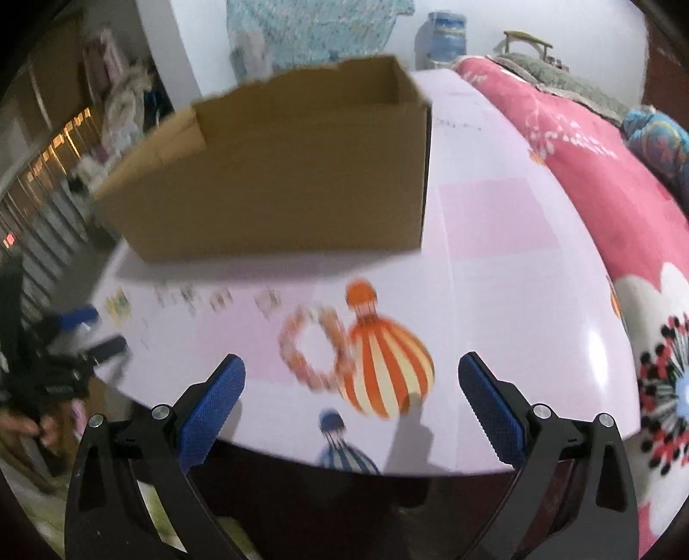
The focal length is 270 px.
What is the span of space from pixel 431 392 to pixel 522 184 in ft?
0.686

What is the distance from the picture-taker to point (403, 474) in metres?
0.111

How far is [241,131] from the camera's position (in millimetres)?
298

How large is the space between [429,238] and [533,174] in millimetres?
149

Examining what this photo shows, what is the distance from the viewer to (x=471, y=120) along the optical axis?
11.59 inches

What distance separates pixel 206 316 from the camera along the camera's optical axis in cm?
18.5

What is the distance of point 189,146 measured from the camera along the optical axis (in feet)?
0.897

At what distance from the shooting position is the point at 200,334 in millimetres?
176

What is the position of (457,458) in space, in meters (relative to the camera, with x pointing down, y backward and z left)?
(0.094, -0.110, -0.057)

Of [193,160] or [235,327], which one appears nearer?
[193,160]

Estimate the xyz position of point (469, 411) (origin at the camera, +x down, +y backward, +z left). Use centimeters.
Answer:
(7.1, -12.4, -6.5)

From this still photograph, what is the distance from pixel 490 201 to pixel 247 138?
0.646 ft

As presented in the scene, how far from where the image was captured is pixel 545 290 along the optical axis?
14.6 cm

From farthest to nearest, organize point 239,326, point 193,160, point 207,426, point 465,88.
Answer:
point 465,88, point 239,326, point 193,160, point 207,426

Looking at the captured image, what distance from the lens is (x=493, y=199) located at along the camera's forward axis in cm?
20.4

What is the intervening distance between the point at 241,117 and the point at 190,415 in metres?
0.353

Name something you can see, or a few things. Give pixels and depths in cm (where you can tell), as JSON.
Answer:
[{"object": "striped balloon", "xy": [387, 366], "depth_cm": 14.7}, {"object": "pink bead bracelet", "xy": [316, 349]}, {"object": "pink flowered bed", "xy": [603, 181]}]

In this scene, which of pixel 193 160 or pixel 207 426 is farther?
pixel 193 160
